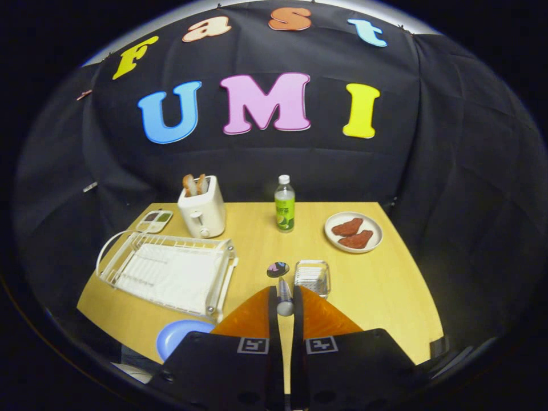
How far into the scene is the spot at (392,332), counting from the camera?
That's 0.251 metres.
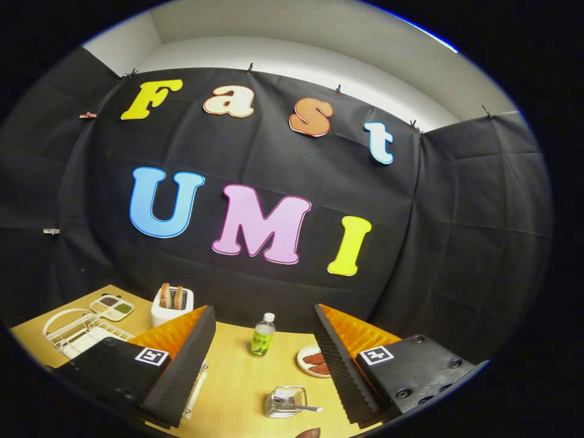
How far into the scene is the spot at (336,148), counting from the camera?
That's 0.828 metres.
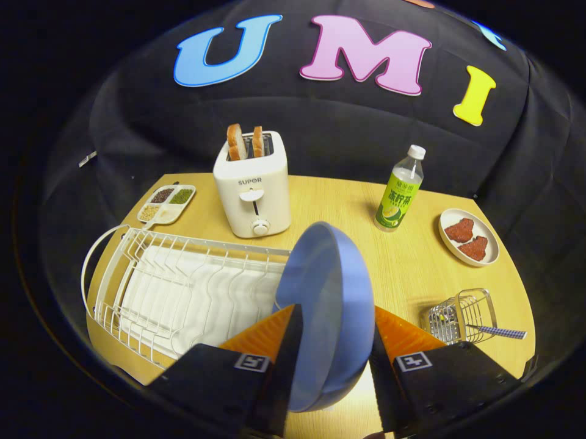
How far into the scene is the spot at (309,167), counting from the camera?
That's 0.608 metres.
